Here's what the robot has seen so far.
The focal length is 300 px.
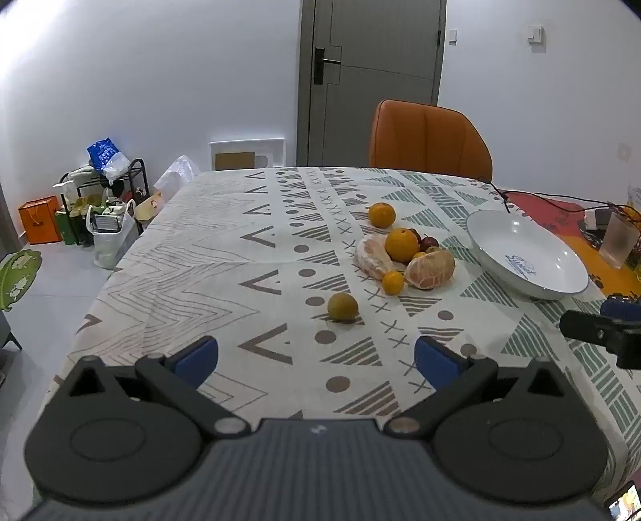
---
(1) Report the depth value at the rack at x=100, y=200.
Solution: 5.0 ft.
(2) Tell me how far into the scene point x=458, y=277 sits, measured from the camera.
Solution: 1.1 ft.
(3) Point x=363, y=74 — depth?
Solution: 4.9 ft.
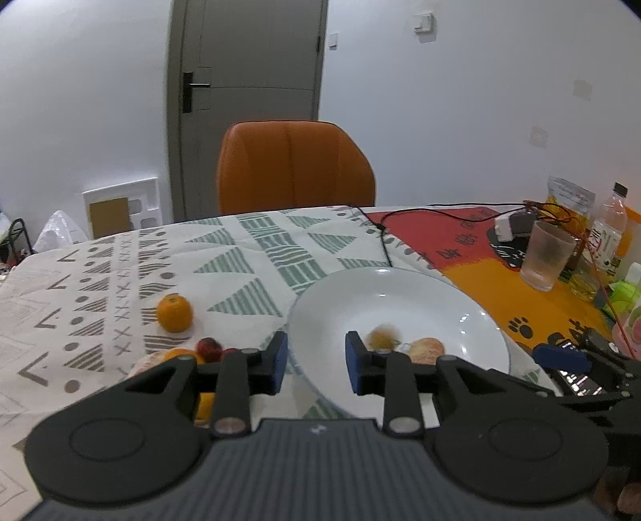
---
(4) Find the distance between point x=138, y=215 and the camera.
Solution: 4.7 ft.
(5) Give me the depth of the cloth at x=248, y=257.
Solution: 1.3 ft.
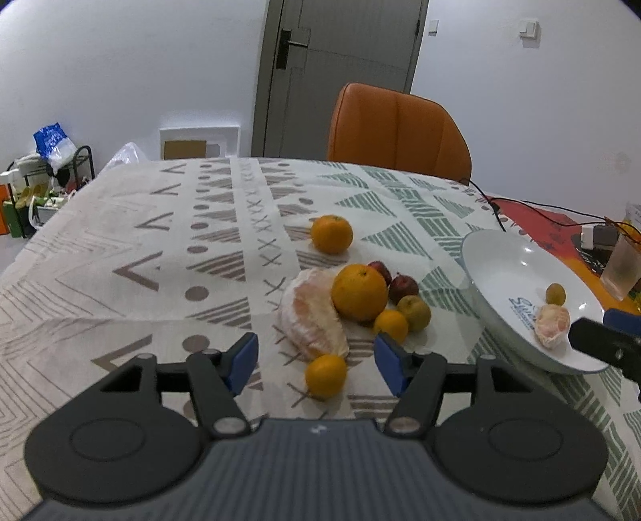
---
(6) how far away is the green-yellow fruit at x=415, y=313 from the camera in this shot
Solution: 0.7 ft.
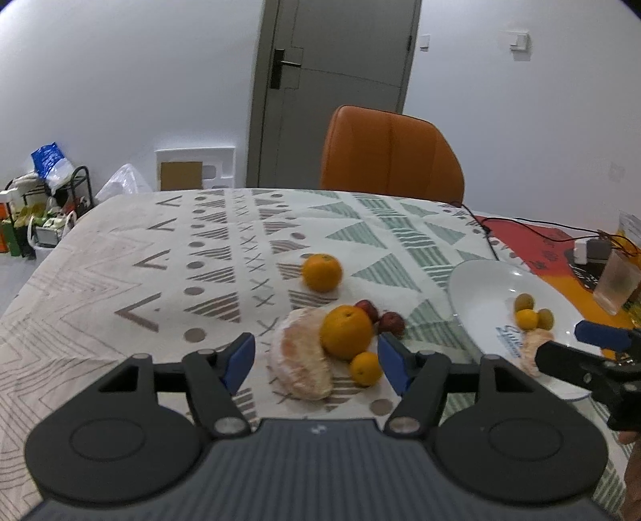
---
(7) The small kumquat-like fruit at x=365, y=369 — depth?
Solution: 0.7 ft.
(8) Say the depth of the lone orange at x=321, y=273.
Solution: 0.9 ft.
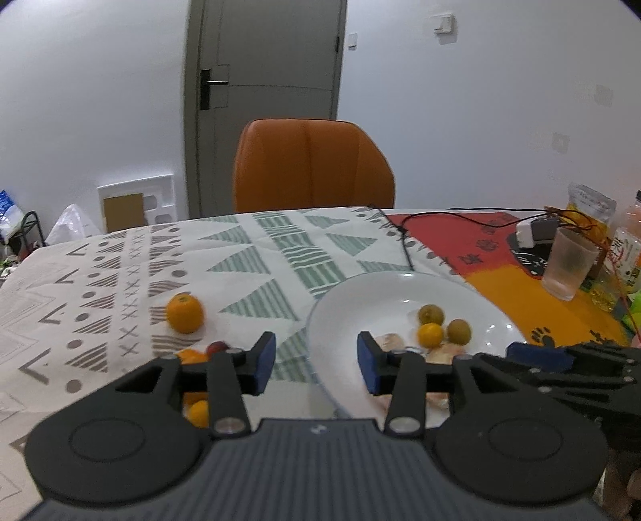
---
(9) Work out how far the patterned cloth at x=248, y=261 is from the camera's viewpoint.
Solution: 1.2 ft.
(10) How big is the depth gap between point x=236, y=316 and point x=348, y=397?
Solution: 0.3 ft.
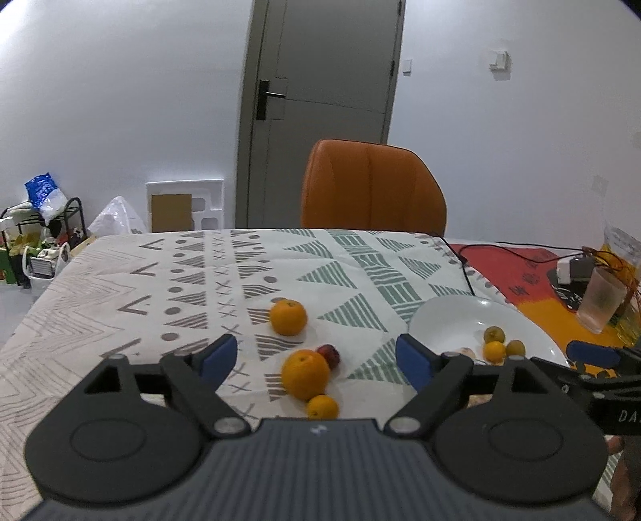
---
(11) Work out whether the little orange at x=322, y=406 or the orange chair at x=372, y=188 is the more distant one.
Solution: The orange chair.
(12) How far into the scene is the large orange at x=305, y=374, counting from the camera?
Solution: 0.7 ft.
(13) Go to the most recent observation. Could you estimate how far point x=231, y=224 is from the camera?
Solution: 5.6 ft.
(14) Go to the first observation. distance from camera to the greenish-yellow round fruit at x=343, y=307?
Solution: 0.9 ft.
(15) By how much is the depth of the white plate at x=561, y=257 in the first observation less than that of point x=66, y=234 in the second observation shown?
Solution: 2.5 ft.
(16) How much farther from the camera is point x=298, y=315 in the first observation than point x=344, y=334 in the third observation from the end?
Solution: 0.2 ft.
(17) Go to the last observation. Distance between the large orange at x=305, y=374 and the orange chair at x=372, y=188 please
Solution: 2.3 ft.
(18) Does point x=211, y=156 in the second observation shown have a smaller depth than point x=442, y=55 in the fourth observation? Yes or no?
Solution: No.
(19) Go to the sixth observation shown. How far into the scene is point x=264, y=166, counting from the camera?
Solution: 5.3 ft.
